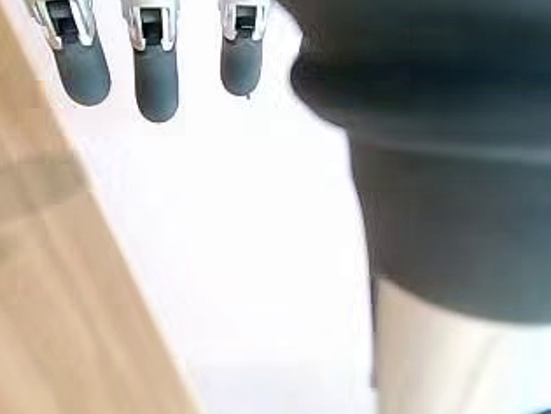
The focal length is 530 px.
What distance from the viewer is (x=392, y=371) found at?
66 mm

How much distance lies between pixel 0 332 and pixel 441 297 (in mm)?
93

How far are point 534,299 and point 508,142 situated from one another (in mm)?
22

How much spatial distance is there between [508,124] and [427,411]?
33 mm

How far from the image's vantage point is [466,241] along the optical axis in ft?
0.232

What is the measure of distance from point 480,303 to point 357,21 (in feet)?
0.129

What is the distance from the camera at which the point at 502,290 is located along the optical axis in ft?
0.234

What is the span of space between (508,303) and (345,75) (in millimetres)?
35

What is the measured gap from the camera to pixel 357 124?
68mm

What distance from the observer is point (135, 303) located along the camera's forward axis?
0.122 metres

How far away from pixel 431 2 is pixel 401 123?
0.046 feet

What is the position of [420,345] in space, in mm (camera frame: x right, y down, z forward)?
(20, 19, 78)

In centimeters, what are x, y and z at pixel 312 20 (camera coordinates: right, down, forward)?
(0.4, -2.2, 6.3)

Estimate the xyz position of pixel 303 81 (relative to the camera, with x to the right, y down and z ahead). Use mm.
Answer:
(4, -17, 71)

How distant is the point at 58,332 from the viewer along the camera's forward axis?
0.385 ft

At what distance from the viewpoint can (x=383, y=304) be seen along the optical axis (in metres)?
0.085

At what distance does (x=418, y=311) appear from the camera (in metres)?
0.078

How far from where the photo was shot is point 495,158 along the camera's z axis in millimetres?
62
